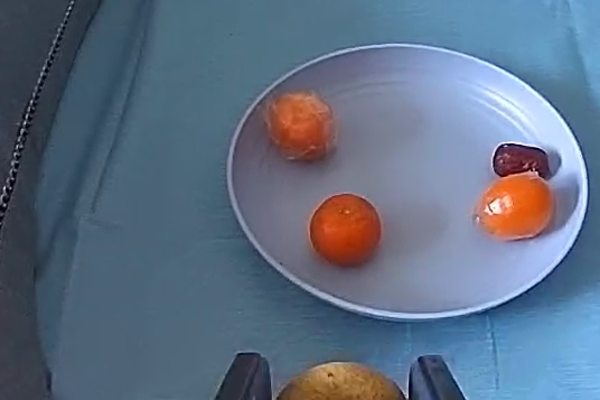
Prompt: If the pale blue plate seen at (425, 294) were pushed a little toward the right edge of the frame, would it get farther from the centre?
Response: Yes

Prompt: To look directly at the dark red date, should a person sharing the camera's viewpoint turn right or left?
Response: Right

